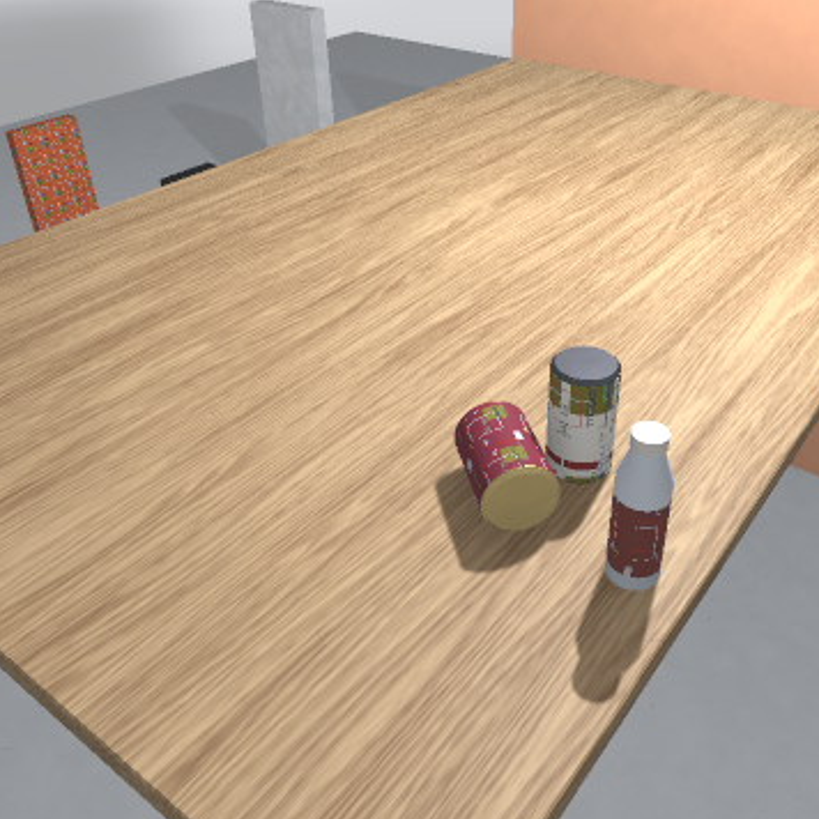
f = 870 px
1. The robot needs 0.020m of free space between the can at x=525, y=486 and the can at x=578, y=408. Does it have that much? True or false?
false
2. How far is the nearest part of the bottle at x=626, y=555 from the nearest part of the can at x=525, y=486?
roughly 0.058m
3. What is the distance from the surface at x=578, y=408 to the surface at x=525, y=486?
roughly 0.090m
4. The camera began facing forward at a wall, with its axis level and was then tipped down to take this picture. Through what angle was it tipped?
roughly 36°
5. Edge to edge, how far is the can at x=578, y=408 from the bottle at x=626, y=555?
roughly 0.088m
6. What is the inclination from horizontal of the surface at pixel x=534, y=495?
roughly 90°
